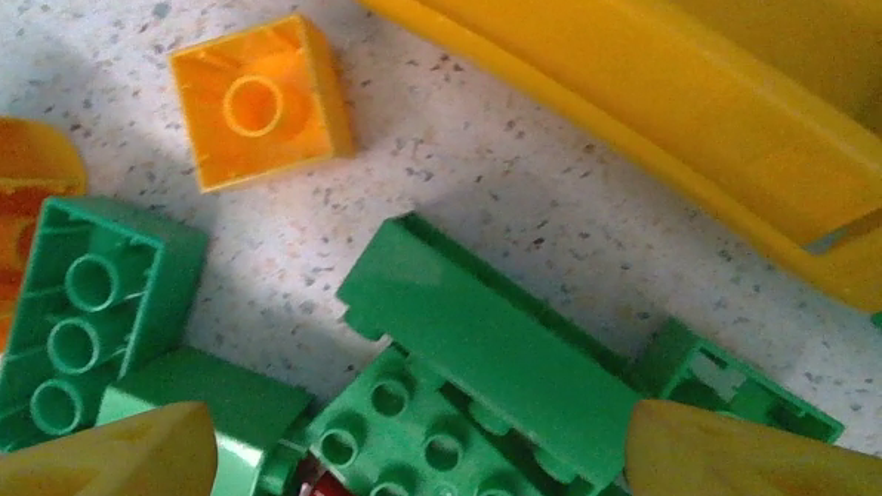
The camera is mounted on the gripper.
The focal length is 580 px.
For the green brick at x=258, y=413 to get to the yellow bin at x=699, y=85, it must be dragged across the image to the right.
Along the image's vertical axis, the yellow bin at x=699, y=85 is displaced from the green brick at x=258, y=413 in this direction: up.
Distance to the camera of the yellow bin at x=699, y=85, compared with the green brick at x=258, y=413: closer.
